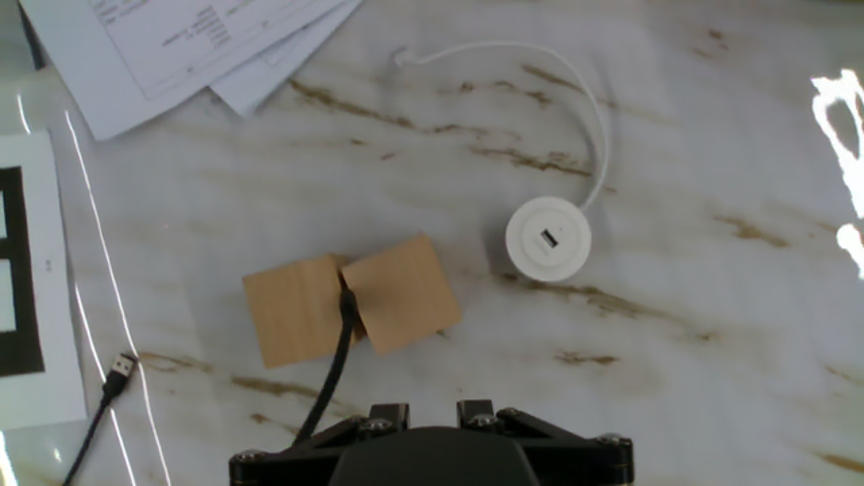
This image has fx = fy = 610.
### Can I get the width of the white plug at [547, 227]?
roughly 58 mm

